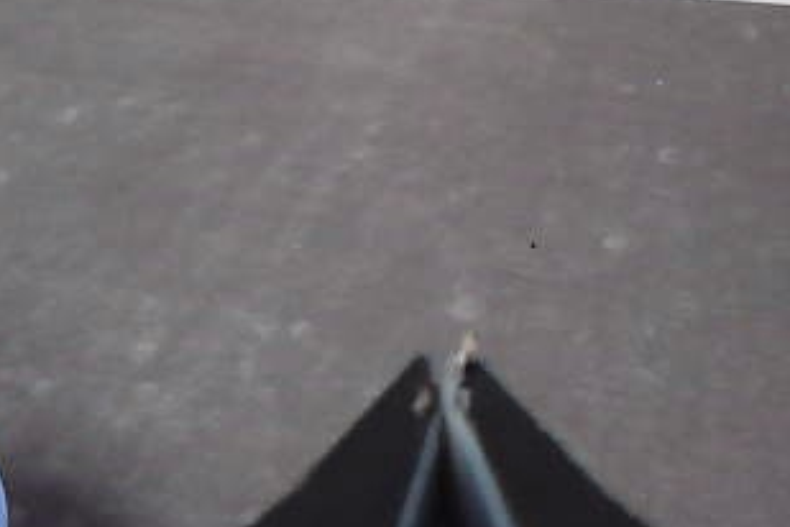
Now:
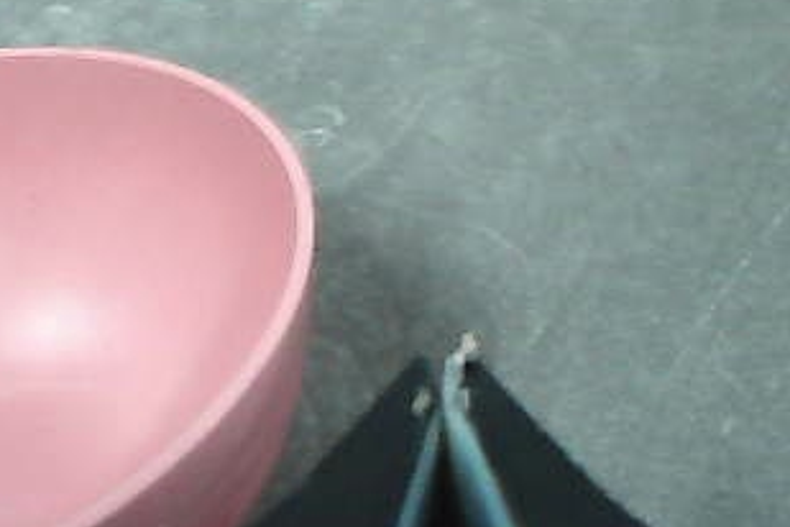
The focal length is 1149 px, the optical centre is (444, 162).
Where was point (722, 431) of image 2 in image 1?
out of view
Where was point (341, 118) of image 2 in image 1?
out of view
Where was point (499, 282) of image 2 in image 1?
out of view
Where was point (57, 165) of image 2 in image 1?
out of view
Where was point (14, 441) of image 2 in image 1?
out of view
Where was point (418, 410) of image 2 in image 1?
on the gripper
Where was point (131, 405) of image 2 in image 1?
out of view
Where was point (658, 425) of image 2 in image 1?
out of view
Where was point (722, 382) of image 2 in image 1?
out of view
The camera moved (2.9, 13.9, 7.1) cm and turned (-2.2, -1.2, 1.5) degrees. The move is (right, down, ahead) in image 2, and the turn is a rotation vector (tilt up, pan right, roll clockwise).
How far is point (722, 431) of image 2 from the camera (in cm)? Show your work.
In image 1: out of view, so can't triangulate
Depth ≈ 26.4 cm
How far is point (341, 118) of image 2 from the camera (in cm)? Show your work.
In image 1: out of view, so can't triangulate
Depth ≈ 37.0 cm
